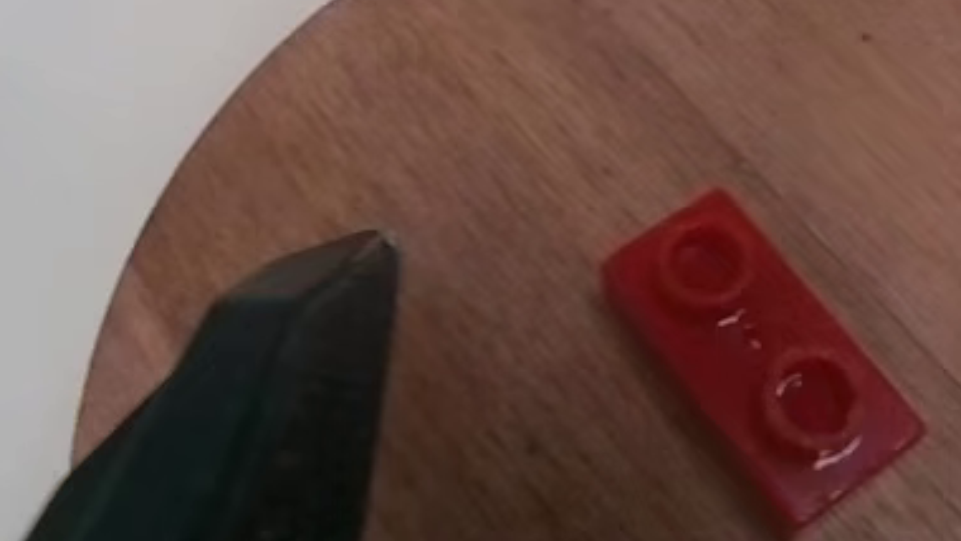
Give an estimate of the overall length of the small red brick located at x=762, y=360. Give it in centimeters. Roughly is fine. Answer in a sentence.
At full length, the small red brick located at x=762, y=360 measures close to 3 cm.

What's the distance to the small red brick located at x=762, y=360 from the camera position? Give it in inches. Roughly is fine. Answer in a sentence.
The distance from the camera to the small red brick located at x=762, y=360 is 4 in.

